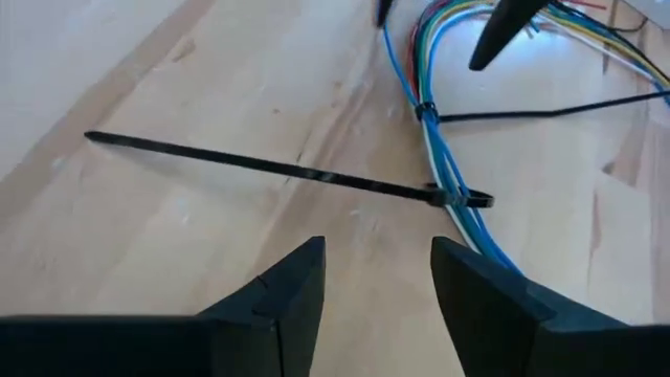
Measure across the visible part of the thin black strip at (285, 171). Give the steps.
True size ≈ 21.1 cm
Edge pixels: (88, 139), (491, 205)
Size in pixels = √((491 - 88)² + (205 - 139)²) = 408 px
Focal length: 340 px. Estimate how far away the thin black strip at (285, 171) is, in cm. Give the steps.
Depth = focal length · true size / size in pixels = 340 · 21.1 / 408 = 17.6 cm
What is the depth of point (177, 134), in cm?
16.5
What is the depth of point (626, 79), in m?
0.279
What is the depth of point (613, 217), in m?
0.223
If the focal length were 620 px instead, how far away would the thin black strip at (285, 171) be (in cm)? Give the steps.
Depth = focal length · true size / size in pixels = 620 · 21.1 / 408 = 32.1 cm
